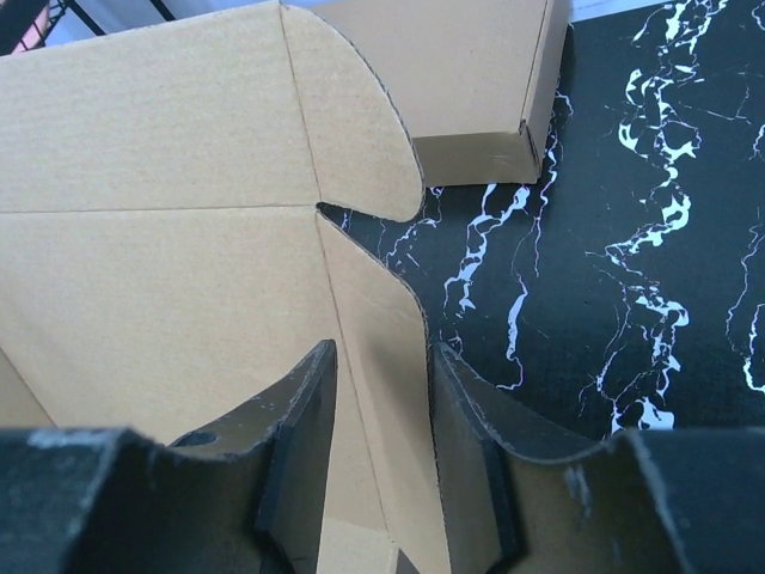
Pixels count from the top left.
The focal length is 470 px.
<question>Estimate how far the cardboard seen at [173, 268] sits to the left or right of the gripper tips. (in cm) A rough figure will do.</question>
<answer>9 cm left</answer>
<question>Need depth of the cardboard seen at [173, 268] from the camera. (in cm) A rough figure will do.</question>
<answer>19 cm</answer>
